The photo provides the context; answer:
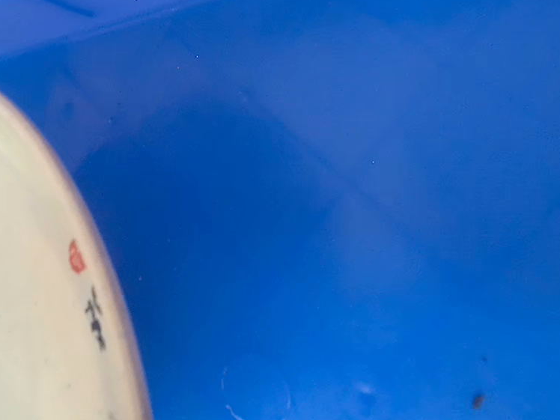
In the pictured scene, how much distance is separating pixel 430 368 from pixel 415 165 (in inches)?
1.80

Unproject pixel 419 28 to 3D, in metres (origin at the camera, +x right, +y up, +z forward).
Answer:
(0.032, 0.042, 0.134)

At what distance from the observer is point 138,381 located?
82mm

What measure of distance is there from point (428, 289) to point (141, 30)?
10.8cm

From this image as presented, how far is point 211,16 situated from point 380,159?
0.203 ft

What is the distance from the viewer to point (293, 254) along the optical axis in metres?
0.146

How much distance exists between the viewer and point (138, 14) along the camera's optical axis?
154 millimetres

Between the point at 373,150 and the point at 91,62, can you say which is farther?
the point at 91,62

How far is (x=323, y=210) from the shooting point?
143 millimetres

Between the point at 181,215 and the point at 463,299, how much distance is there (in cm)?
7.6

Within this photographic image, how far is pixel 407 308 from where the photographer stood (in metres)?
0.139

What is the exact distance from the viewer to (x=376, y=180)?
0.139 m

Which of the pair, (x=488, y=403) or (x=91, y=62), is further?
(x=91, y=62)

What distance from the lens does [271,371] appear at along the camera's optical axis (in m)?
0.149

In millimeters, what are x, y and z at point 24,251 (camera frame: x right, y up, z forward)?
(-64, -10, 117)

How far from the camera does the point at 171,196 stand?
15.7 cm

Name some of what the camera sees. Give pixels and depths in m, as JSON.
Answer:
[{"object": "bin floor", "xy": [431, 200], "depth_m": 0.136}]
